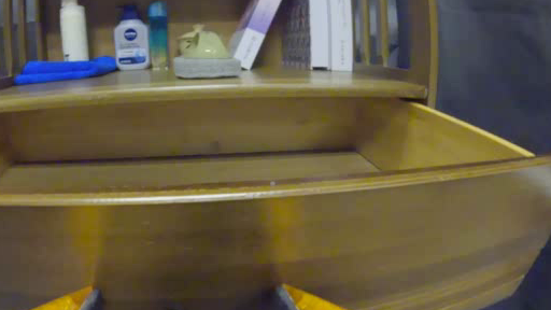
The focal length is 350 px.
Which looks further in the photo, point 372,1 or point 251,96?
point 372,1

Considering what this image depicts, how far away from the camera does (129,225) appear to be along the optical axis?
0.116 metres

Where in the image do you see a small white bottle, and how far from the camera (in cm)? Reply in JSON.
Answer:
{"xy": [130, 38], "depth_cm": 54.4}

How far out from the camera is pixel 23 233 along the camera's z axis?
106 millimetres

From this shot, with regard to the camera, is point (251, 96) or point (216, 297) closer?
point (216, 297)

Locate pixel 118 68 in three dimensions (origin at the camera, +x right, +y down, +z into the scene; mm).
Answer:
(-274, -182, 559)

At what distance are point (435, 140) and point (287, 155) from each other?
0.203 metres

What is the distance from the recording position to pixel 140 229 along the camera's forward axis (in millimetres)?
117

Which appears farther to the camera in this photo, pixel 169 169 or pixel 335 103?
pixel 335 103

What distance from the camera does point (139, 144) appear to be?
0.414 metres

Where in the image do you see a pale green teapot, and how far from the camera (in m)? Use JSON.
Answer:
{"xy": [203, 51], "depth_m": 0.360}

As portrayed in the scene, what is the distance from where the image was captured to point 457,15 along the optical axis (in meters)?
0.789

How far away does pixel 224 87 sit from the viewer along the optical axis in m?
0.311

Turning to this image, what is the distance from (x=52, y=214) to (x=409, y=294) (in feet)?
0.600

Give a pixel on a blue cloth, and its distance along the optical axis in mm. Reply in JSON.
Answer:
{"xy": [62, 71], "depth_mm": 437}

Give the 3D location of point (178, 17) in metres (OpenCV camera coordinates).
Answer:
(-0.170, -0.297, 0.584)

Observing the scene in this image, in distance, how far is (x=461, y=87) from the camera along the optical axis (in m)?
0.859

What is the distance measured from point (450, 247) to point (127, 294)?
162 millimetres

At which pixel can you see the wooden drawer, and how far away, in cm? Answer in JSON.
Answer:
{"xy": [184, 242], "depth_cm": 12.3}

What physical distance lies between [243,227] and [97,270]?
6.4 centimetres

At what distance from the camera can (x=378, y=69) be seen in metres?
0.452

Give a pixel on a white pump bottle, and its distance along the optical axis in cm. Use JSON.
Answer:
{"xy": [74, 20], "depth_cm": 47.6}
